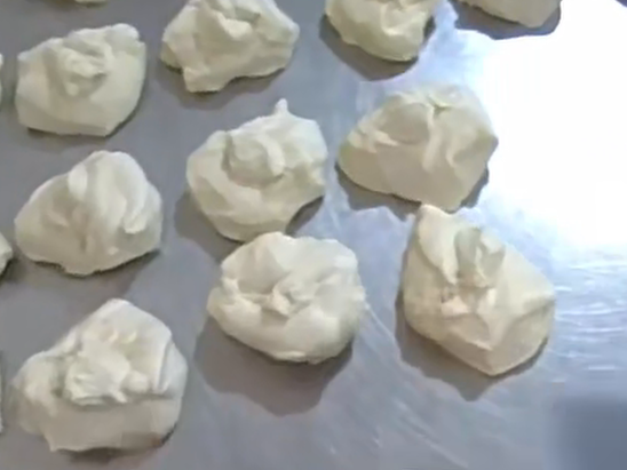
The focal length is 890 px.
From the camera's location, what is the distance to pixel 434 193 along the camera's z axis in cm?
69.9

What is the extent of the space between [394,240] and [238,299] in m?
0.134

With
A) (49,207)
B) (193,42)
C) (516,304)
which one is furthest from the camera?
(193,42)

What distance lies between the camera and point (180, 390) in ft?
2.093

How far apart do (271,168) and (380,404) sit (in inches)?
7.46

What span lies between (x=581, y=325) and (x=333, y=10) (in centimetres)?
34.5

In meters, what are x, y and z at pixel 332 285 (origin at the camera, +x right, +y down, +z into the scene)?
(0.013, 0.035, 0.634)

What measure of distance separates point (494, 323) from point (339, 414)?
12.4 centimetres

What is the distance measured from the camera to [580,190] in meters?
0.718

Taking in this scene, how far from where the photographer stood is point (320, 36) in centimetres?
79.0

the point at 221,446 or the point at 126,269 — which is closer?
the point at 221,446

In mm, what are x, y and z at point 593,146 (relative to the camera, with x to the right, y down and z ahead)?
(234, -74, 738)

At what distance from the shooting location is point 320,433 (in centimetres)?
62.7

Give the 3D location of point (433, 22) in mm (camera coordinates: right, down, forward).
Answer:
(108, -191, 790)

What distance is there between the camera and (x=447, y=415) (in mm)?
613

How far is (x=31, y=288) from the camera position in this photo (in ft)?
2.337

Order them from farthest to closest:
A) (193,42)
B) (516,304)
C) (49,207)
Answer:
(193,42), (49,207), (516,304)

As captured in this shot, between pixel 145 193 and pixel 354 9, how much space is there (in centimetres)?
24.4

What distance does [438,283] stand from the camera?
0.630 meters

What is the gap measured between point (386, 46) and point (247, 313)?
0.878 ft

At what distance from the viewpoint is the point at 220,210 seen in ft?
2.250

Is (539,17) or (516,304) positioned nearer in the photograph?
(516,304)

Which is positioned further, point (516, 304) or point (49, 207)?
point (49, 207)
